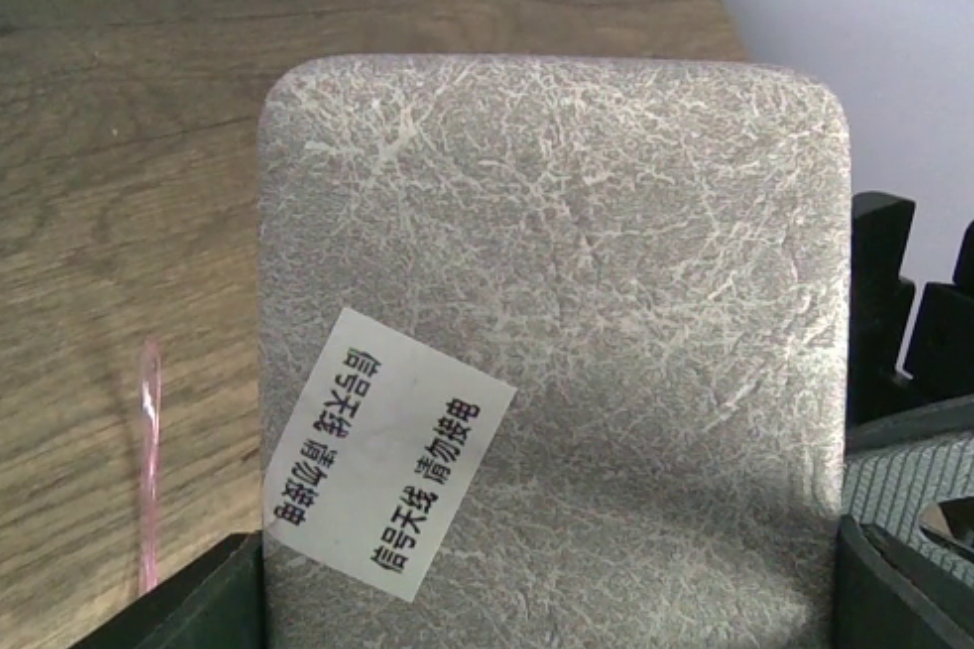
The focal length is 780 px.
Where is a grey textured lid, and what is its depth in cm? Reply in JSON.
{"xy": [617, 235], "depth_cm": 8.1}
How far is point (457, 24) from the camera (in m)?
0.37
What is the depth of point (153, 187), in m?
0.26
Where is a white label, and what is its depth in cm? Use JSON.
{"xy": [393, 423], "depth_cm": 8.1}
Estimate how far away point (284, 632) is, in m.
0.07
